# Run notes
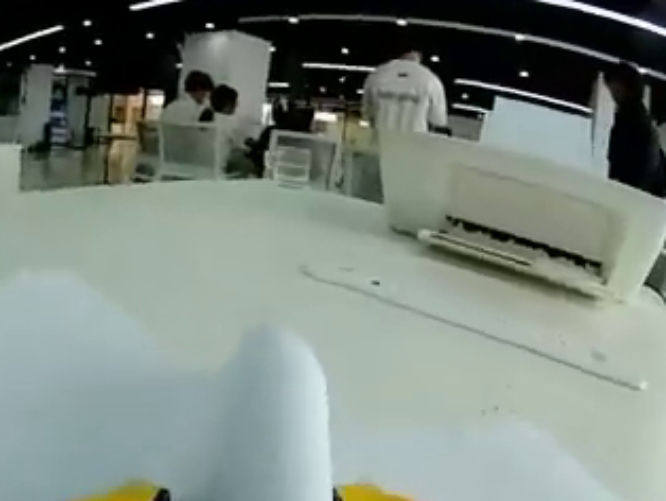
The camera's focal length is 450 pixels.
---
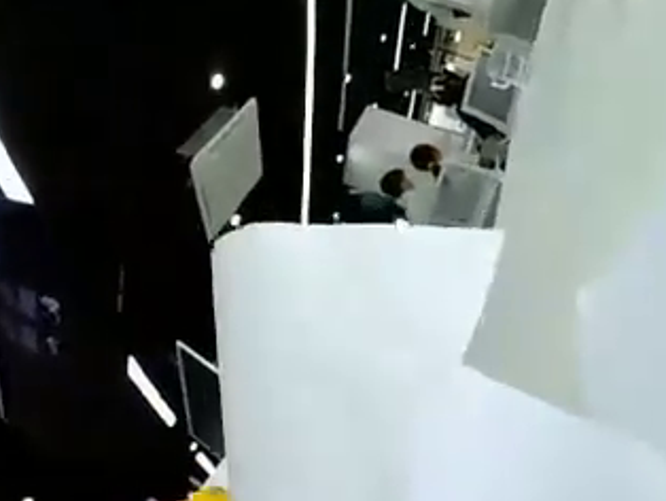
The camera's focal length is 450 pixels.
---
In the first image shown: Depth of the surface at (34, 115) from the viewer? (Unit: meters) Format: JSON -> {"estimate_m": 4.186}
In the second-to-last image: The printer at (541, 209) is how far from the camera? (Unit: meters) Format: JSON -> {"estimate_m": 0.570}
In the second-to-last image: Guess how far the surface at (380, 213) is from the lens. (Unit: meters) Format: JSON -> {"estimate_m": 0.816}
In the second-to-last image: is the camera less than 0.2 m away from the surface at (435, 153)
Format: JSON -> {"estimate": false}
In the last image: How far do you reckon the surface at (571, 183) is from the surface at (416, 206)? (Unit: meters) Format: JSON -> {"estimate_m": 3.066}
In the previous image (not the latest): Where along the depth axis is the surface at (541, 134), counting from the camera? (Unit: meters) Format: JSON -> {"estimate_m": 0.786}
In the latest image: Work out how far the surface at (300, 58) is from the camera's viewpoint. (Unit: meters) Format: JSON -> {"estimate_m": 4.531}
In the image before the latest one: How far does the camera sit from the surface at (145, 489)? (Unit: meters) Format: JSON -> {"estimate_m": 0.092}
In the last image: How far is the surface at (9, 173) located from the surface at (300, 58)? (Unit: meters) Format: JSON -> {"estimate_m": 3.582}
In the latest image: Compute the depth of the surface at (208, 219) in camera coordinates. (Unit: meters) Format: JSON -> {"estimate_m": 3.465}
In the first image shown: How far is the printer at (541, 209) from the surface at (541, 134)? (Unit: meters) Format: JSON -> {"estimate_m": 0.299}
